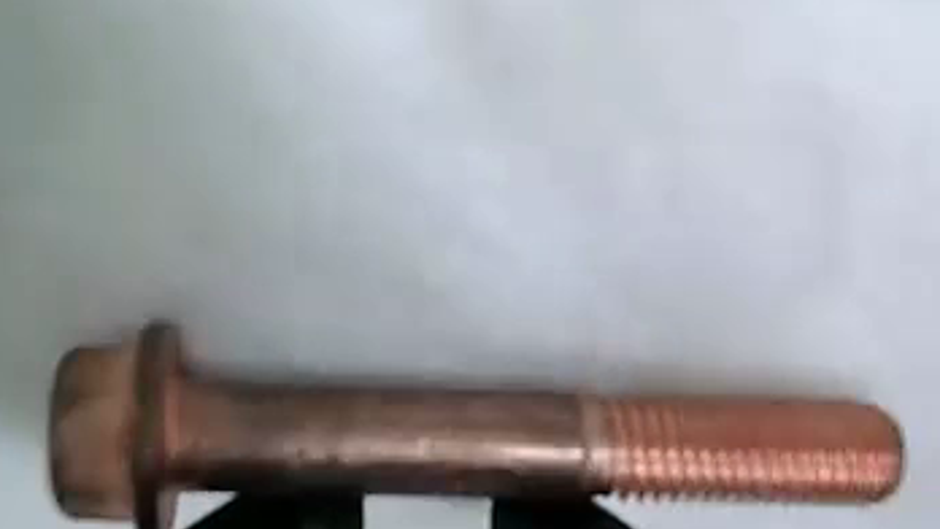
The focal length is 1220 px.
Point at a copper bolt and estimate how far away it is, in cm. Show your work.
Position in the image: (468, 443)
Opposite edges: (49, 433), (900, 433)
Size in the image = 900 - 49 = 851 px
Actual size ≈ 8.2 cm
Depth = focal length · actual size / size in the image = 1220 · 8.2 / 851 = 11.8 cm
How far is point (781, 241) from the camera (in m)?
0.109
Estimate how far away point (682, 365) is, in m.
0.120
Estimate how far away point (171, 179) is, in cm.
10.7
